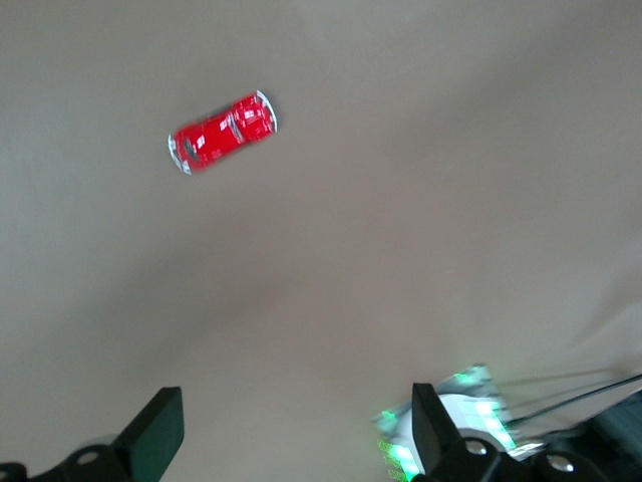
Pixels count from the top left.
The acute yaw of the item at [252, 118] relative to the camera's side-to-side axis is 25°.
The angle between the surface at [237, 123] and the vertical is 87°.
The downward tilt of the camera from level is 67°.
